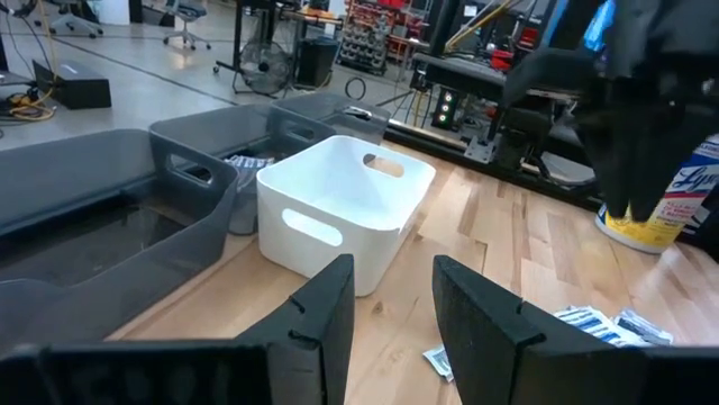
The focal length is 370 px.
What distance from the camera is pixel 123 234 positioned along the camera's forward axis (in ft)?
1.097

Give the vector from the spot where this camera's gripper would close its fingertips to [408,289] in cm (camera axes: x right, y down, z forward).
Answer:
(3.5, 6.4, 24.9)

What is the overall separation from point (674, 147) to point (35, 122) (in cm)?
287.6

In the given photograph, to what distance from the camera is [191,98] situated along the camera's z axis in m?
2.930

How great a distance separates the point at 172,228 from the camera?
1.169 ft

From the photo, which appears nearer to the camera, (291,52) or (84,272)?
(84,272)

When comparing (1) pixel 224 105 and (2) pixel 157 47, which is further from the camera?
(2) pixel 157 47

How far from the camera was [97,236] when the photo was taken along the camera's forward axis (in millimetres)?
324

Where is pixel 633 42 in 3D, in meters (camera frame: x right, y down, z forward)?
(0.164, -0.099, 0.218)

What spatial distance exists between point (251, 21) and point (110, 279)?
156.98 inches

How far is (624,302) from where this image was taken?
1.387 feet

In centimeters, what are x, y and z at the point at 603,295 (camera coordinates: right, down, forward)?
(28.4, 10.6, 42.5)

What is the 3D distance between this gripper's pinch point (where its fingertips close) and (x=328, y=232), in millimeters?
213

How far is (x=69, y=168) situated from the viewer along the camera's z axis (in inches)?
12.15

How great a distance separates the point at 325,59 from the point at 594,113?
144.21 inches

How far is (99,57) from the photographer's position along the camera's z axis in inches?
131.15

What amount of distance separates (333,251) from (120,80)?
3.448 meters

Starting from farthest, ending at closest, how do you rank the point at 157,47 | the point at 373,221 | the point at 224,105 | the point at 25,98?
the point at 157,47 > the point at 224,105 > the point at 25,98 > the point at 373,221

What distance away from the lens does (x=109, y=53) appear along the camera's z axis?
3.498 meters

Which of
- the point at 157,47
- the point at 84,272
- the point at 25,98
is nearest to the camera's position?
the point at 84,272

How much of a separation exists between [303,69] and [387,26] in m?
1.346

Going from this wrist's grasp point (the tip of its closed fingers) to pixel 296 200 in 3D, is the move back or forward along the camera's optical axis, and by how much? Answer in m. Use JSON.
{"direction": "forward", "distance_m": 0.195}

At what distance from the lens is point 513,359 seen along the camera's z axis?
0.200ft

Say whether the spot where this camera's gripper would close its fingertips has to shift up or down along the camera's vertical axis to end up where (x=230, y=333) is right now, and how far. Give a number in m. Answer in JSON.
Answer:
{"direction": "down", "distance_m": 0.076}

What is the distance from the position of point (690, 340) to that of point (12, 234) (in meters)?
0.650

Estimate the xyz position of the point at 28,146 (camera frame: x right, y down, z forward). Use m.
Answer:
(-0.260, -0.046, 0.280)

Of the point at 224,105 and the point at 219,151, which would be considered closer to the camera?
the point at 219,151
